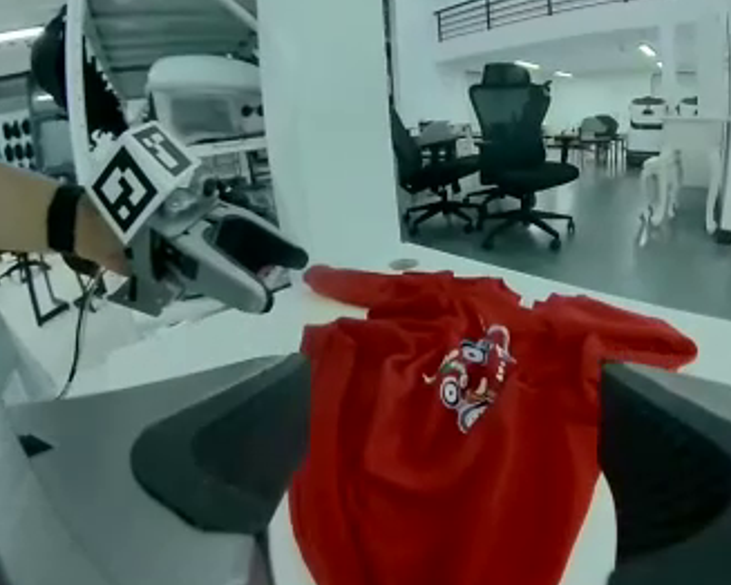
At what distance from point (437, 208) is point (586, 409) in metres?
2.245

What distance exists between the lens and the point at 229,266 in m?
0.285

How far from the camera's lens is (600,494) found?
0.210m

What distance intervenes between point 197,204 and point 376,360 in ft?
0.784

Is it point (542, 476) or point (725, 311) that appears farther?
point (725, 311)

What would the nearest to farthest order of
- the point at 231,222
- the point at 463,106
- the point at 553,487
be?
the point at 553,487, the point at 231,222, the point at 463,106

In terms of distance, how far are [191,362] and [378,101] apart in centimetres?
66.7

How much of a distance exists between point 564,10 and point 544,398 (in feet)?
21.643

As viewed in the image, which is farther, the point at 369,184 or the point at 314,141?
the point at 369,184

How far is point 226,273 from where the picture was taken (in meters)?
0.281

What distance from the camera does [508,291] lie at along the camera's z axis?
19.31 inches

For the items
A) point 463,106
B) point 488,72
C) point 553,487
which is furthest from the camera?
point 463,106

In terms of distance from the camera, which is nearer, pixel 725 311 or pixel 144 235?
pixel 144 235

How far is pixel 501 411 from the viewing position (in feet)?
0.917

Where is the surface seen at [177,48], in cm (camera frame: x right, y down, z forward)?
(-79.9, -87.9, 106.7)

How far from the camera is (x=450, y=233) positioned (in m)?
2.203

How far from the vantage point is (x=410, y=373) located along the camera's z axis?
1.187 ft

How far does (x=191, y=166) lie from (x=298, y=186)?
45.5cm

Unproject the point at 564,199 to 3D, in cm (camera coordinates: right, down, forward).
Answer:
(173.2, -75.4, 252.6)

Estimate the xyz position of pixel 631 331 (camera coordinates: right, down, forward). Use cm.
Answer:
(26.3, 5.6, 28.3)

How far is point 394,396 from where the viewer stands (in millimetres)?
331

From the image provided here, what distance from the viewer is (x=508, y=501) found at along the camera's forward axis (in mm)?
227

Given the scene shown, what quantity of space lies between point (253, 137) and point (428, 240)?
150.0 centimetres
